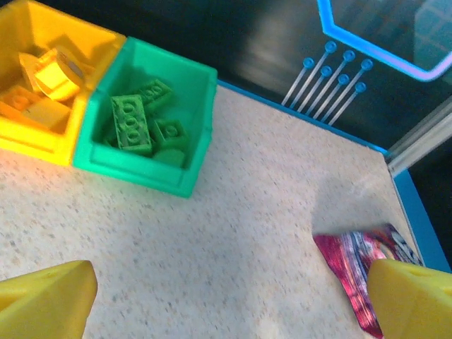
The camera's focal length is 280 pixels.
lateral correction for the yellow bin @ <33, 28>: left
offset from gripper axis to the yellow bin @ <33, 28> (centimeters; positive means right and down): (-23.7, -8.2)
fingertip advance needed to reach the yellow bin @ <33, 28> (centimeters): 30.5
